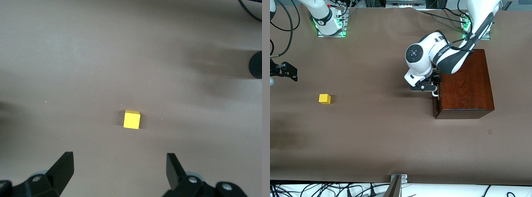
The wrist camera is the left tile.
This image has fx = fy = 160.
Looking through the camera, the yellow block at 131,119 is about 0.515 metres away.
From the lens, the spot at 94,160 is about 0.583 metres away.
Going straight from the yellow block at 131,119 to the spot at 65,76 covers 0.273 metres.
